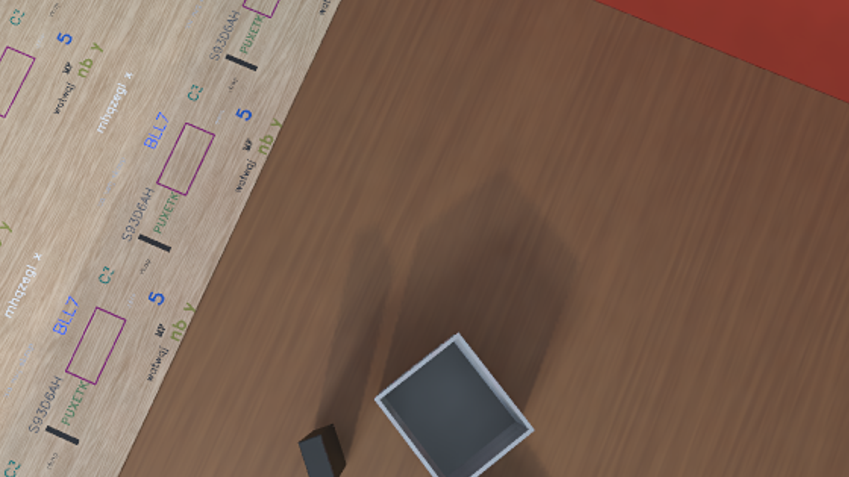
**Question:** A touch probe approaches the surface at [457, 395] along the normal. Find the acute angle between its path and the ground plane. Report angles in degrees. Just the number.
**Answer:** 90

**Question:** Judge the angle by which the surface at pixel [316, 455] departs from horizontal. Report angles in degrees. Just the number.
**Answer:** 1

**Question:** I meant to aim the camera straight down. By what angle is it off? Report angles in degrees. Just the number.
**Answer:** 8

